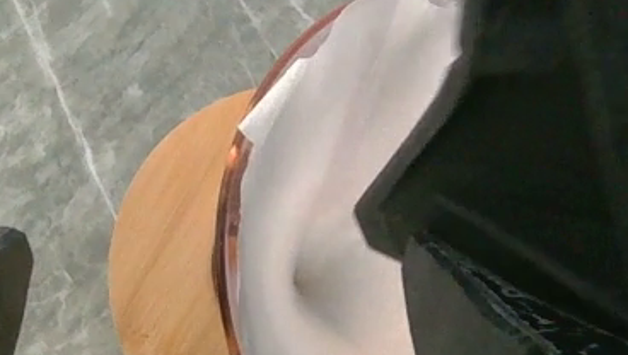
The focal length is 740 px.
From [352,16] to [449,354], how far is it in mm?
63

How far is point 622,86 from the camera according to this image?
79mm

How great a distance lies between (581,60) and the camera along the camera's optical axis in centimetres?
8.0

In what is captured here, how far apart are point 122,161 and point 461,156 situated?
0.269 meters

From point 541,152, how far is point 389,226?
4.4 cm

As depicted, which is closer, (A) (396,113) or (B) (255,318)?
(B) (255,318)

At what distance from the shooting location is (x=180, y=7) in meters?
0.398

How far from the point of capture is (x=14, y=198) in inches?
13.54

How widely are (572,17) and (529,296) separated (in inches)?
1.88

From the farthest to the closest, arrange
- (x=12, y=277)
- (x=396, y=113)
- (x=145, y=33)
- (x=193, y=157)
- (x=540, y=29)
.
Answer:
(x=145, y=33)
(x=193, y=157)
(x=396, y=113)
(x=12, y=277)
(x=540, y=29)

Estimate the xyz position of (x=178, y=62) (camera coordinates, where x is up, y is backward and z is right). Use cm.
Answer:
(6.1, -38.7, -7.3)

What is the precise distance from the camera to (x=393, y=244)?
15.1 cm

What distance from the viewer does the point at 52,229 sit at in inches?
13.53

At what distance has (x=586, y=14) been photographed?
7.6 centimetres

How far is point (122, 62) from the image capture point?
0.380 meters

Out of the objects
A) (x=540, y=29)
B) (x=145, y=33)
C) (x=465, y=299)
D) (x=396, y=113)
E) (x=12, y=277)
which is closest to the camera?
(x=540, y=29)

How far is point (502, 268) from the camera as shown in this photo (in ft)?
0.409

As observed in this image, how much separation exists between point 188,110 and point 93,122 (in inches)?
1.94

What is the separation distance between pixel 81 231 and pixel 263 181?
240mm

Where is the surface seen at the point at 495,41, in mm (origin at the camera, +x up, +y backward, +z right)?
(17, -95, 23)

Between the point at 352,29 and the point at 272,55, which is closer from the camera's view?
the point at 352,29

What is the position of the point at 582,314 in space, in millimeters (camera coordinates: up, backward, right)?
(-20, -110, 38)
